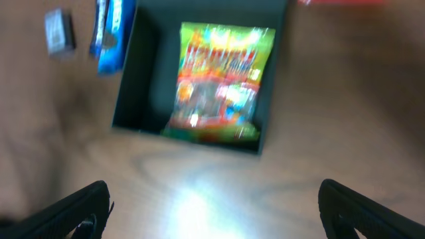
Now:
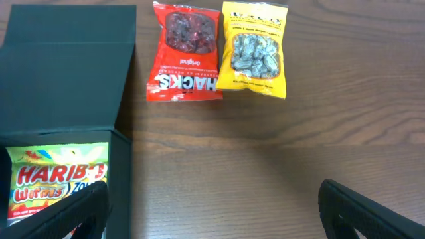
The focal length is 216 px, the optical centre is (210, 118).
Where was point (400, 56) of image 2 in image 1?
out of view
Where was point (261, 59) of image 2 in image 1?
out of view
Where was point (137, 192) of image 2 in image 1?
[278, 83]
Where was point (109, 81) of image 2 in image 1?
out of view
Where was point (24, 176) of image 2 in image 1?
[191, 50]
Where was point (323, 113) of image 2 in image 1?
out of view
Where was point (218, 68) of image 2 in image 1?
out of view
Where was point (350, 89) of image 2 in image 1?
out of view
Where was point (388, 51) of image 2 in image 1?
out of view
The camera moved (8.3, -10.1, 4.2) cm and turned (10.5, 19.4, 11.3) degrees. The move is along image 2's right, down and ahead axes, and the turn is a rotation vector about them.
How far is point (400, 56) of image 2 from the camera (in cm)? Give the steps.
Match in image 1: out of view, so can't triangulate
Depth by eye ≈ 40.0 cm
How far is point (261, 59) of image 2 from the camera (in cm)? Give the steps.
Match in image 1: out of view, so can't triangulate
Depth by eye ≈ 33.6 cm
